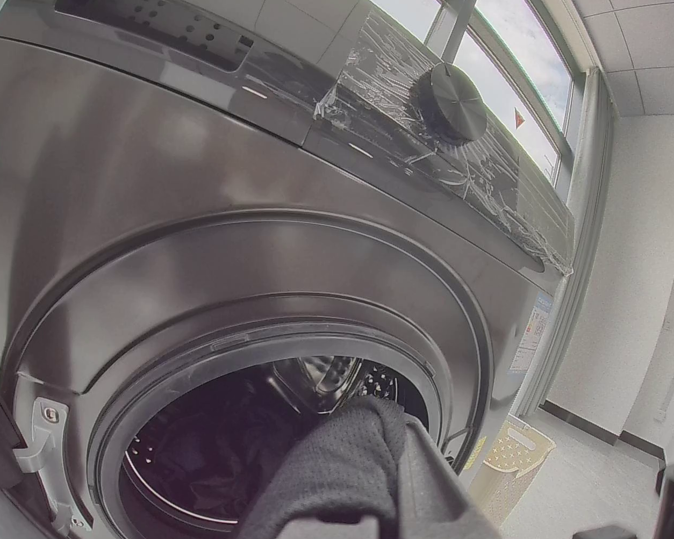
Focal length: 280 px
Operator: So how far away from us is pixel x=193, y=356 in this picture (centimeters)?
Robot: 14.6 centimeters
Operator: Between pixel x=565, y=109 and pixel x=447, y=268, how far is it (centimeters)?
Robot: 252.9 centimeters
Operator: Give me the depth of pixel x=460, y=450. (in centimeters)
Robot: 29.1 centimeters
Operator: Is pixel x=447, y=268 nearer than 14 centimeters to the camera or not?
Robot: No
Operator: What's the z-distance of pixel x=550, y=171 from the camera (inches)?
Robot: 63.1 inches
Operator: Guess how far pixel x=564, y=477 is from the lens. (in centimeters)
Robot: 88.1 centimeters
